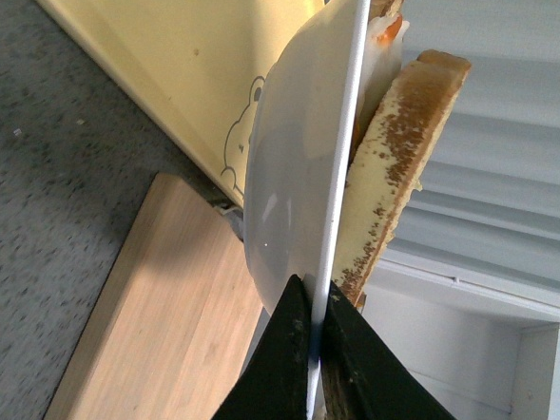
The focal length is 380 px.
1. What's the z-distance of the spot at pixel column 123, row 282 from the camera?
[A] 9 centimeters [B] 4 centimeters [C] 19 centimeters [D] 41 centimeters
[C]
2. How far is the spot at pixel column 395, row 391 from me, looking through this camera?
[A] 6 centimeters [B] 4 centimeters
[A]
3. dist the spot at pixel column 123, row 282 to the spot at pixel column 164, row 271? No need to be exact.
3 centimeters
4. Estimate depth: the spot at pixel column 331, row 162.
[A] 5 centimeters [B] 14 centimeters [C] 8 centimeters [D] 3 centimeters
[C]
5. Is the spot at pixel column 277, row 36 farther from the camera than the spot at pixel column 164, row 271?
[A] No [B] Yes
[B]
